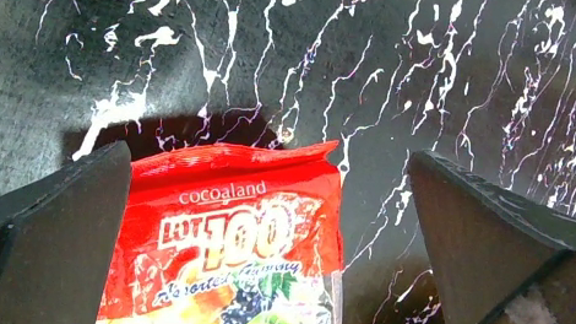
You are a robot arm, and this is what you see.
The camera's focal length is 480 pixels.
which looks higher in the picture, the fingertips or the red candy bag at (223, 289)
the fingertips

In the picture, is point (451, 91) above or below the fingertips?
above

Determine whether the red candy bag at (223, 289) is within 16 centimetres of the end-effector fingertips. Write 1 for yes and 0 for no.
1

